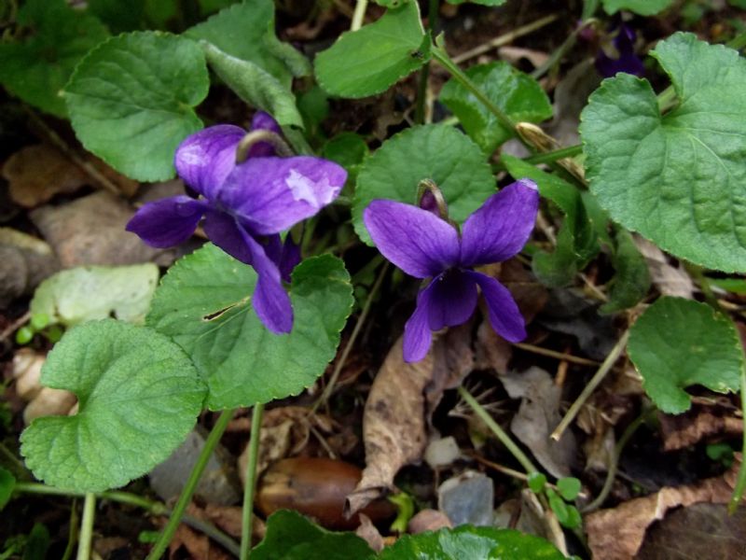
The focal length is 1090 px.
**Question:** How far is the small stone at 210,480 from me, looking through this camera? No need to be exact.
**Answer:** 0.18 m

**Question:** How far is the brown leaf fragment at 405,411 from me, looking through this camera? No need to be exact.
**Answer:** 0.19 m

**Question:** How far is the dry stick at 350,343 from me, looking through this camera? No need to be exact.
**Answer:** 0.19 m

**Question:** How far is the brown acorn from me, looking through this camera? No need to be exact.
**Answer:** 0.18 m

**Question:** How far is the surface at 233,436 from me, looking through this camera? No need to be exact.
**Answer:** 0.19 m

